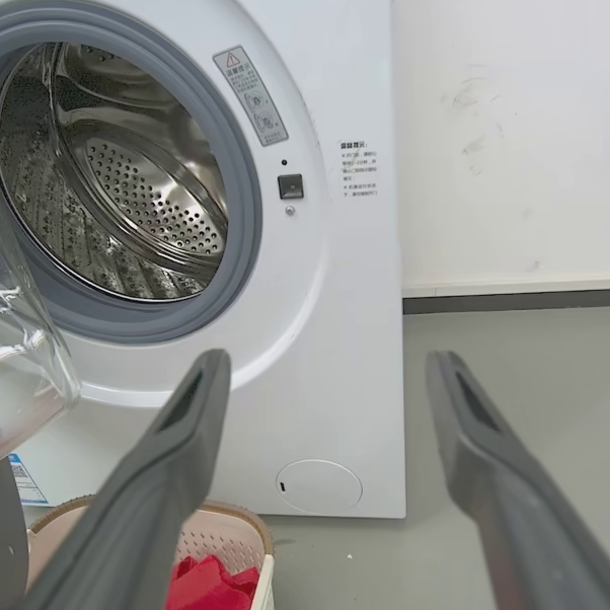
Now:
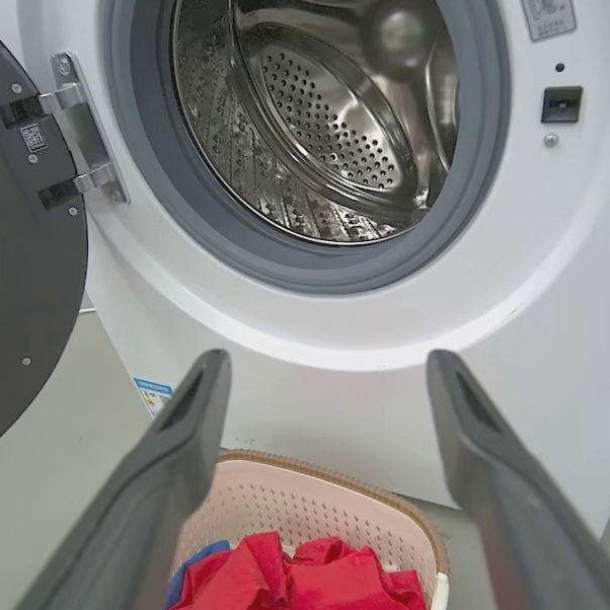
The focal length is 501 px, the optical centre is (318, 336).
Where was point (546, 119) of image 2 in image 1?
[283, 196]
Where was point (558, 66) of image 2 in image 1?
[283, 161]
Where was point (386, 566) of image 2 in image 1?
[232, 570]
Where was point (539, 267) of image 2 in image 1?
[305, 300]
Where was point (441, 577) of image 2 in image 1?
[267, 558]
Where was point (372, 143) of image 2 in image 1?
[194, 216]
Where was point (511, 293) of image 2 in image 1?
[291, 323]
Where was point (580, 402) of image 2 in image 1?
[357, 400]
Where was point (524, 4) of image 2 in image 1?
[252, 122]
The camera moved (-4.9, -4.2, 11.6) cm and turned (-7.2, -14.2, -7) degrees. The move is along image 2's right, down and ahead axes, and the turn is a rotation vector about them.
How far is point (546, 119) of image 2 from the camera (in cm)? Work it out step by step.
Same point in image 1: (283, 196)
Lens distortion: small
Without the rotation = (283, 196) rotated by (7.2, 14.2, 7) degrees = (432, 126)
Disparity in x = 432 - 546 = -114 px
Pixels from centre = 432 - 318 = 114 px
Depth = (focal length * move right - pixels from centre * move ahead) / disparity = (501 * (-4.9) - 114 * 11.6) / (-114) = (-2454.9 - 1322.4) / (-114) = -3777.3 / (-114) = 33.1 cm
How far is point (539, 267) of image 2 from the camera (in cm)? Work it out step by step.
Same point in image 1: (305, 300)
Lens distortion: small
Without the rotation = (305, 300) rotated by (7.2, 14.2, 7) degrees = (441, 240)
Disparity in x = 441 - 539 = -98 px
Pixels from centre = 441 - 318 = 123 px
Depth = (focal length * move right - pixels from centre * move ahead) / disparity = (501 * (-4.9) - 123 * 11.6) / (-98) = (-2454.9 - 1426.8) / (-98) = -3881.7 / (-98) = 39.6 cm
